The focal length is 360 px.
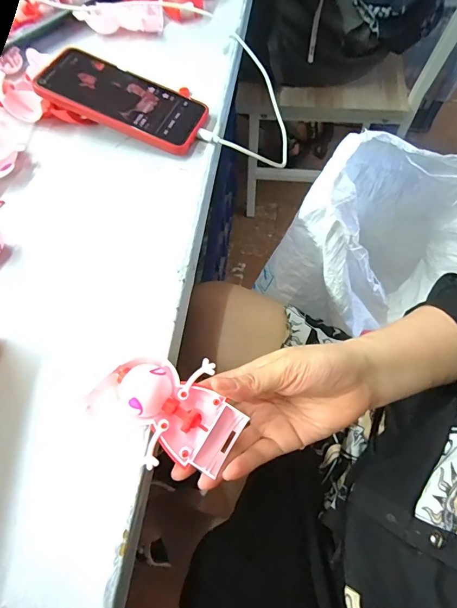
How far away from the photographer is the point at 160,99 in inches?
14.90

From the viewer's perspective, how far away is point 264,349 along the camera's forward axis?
0.418 m

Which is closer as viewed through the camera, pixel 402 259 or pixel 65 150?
pixel 65 150

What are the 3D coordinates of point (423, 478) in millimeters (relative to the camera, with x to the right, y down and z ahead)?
(155, 139, 287)

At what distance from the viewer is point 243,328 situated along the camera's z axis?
0.444 metres

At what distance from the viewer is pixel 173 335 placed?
0.291m

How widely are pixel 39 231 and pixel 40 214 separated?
0.023m

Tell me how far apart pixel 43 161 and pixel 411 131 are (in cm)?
140.3

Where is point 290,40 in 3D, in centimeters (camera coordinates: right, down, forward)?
(13.6, -58.0, 79.5)

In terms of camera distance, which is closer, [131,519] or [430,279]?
[131,519]

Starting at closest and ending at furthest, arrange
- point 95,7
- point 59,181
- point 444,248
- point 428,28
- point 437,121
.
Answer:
point 59,181 < point 95,7 < point 444,248 < point 428,28 < point 437,121

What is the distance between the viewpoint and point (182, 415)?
244mm

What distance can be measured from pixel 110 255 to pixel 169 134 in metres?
0.137

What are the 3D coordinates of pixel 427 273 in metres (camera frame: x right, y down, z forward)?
(0.342, -0.053, 0.619)

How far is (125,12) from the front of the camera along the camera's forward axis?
0.446 m

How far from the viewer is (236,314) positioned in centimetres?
46.2

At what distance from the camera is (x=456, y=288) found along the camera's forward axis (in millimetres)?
354

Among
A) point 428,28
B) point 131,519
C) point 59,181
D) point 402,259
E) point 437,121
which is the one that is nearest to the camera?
point 131,519

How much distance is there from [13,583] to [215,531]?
0.817 ft

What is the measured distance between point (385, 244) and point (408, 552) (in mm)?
482

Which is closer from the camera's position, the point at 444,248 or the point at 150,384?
the point at 150,384

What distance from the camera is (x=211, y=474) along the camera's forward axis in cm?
23.0

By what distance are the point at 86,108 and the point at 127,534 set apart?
36.7cm
